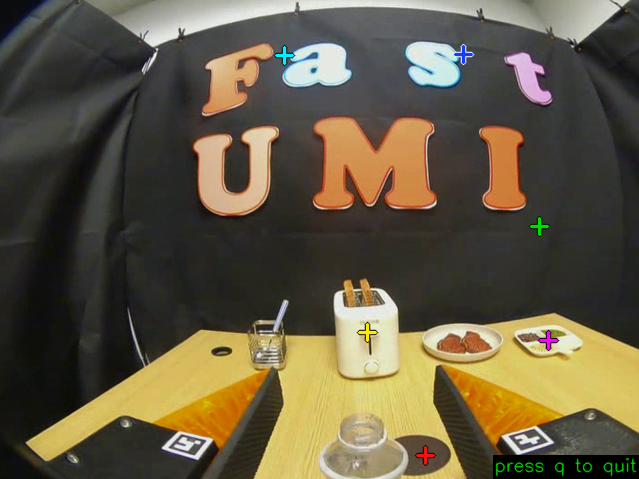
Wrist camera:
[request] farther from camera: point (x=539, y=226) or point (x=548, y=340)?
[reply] point (x=539, y=226)
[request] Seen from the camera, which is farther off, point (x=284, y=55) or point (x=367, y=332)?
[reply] point (x=284, y=55)
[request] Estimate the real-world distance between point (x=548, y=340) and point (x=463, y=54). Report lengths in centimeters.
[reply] 103.4
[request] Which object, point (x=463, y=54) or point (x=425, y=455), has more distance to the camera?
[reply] point (x=463, y=54)
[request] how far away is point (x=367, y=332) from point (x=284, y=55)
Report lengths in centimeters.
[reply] 94.9
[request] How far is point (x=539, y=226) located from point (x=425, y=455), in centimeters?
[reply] 80.1
